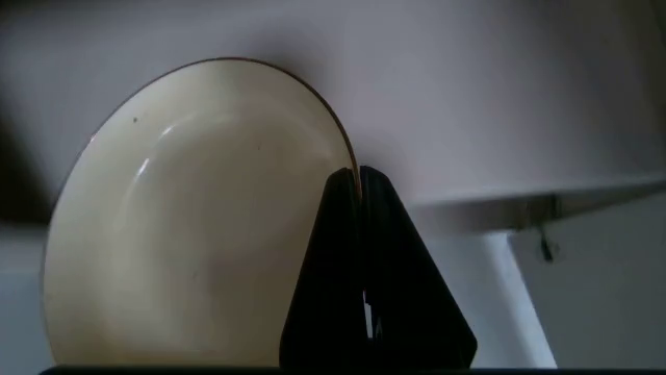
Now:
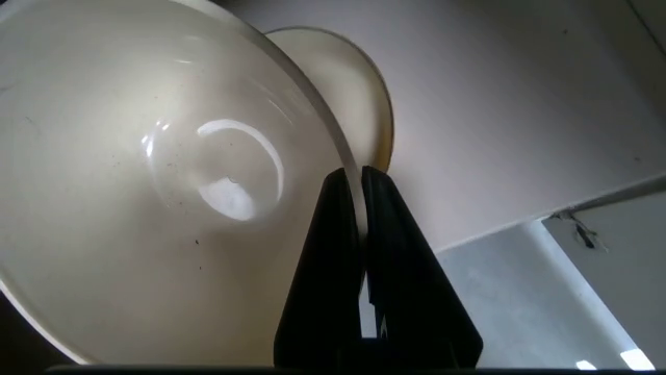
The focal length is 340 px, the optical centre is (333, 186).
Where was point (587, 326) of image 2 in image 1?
[515, 339]
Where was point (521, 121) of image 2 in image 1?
[547, 100]
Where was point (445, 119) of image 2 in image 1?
[480, 82]
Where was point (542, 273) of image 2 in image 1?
[491, 283]
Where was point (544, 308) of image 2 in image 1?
[483, 315]
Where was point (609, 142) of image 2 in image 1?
[617, 136]
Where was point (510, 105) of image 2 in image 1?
[541, 85]
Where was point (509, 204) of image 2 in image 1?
[517, 168]
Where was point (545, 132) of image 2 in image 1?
[565, 115]
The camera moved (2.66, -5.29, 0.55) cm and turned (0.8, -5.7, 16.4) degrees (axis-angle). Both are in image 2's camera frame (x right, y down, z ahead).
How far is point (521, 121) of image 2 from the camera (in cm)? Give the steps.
Same point in image 1: (547, 100)
Lens distortion: small
With the camera's turn undone = (547, 100) rotated by (-0.8, 5.7, -16.4) degrees = (560, 34)
Parallax in y = 34 - 121 = -87 px
Pixels from centre = 34 - 186 = -152 px
Depth = (focal length * move down - pixels from centre * move ahead) / parallax = (340 * (-5.29) - (-152) * 0.55) / (-87) = (-1798.6 - (-83.6)) / (-87) = -1715 / (-87) = 19.7 cm
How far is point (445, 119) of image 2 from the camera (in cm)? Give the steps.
Same point in image 1: (480, 82)
Lens distortion: small
With the camera's turn undone = (480, 82) rotated by (-0.8, 5.7, -16.4) degrees = (484, 39)
Parallax in y = 39 - 119 = -80 px
Pixels from centre = 39 - 186 = -147 px
Depth = (focal length * move down - pixels from centre * move ahead) / parallax = (340 * (-5.29) - (-147) * 0.55) / (-80) = (-1798.6 - (-80.85)) / (-80) = -1717.75 / (-80) = 21.5 cm
